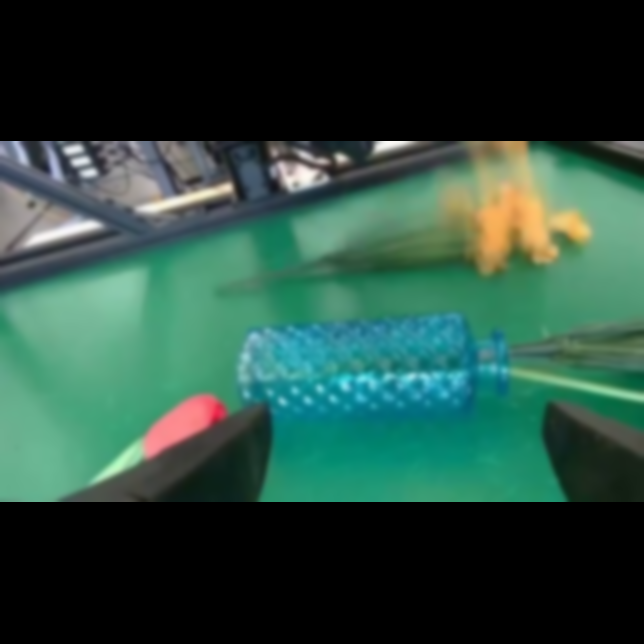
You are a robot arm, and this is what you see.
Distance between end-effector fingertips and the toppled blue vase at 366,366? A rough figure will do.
That's about 98 millimetres.

